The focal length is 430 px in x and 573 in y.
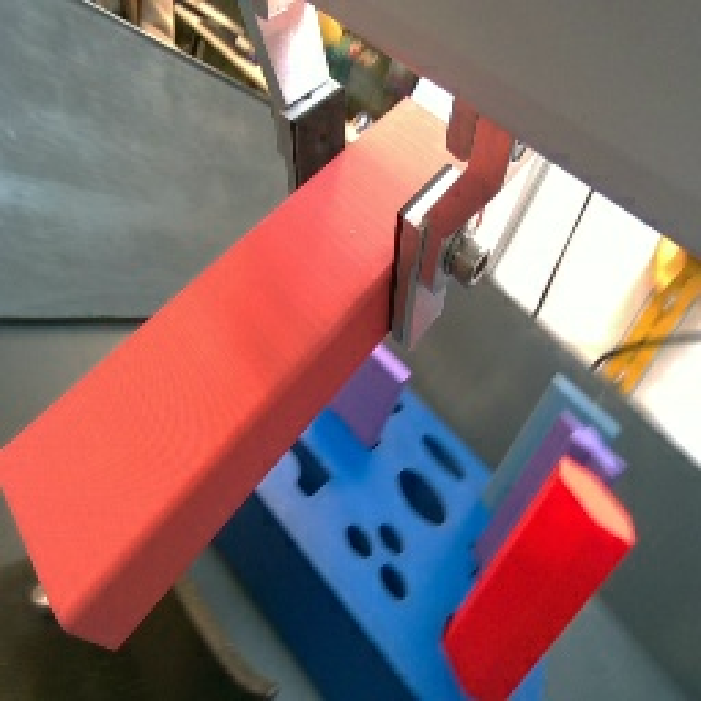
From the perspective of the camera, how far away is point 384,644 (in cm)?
21.8

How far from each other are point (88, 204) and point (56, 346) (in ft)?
0.314

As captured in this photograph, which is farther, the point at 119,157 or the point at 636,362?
the point at 636,362

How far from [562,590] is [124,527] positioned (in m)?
0.192

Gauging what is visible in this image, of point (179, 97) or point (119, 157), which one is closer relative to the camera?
point (119, 157)

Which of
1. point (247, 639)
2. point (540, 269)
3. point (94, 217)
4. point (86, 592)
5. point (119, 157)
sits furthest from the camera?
point (540, 269)

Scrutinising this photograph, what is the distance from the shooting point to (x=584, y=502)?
191 mm

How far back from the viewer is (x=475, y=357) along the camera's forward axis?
0.539 metres

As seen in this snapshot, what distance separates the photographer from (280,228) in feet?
0.402

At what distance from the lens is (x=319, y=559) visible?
23.4 centimetres

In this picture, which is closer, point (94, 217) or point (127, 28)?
point (94, 217)

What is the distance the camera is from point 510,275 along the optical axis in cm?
63.7

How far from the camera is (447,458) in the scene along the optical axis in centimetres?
39.7

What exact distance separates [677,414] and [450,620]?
0.407m

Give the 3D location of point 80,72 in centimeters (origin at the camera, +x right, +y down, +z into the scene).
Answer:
(-22.0, -17.5, 35.5)

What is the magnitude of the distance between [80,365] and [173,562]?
25.8 centimetres

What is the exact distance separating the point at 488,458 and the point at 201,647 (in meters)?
0.423

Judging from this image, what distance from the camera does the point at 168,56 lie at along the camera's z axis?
1.396 feet

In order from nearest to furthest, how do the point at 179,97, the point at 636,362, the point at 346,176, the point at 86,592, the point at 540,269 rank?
the point at 86,592 → the point at 346,176 → the point at 179,97 → the point at 636,362 → the point at 540,269

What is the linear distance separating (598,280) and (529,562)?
470 millimetres

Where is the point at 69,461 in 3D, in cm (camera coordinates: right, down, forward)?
(-6.2, 1.9, 9.6)

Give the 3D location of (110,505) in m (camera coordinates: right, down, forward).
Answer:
(-0.050, 0.025, 0.092)

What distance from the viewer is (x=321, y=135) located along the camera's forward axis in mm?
138
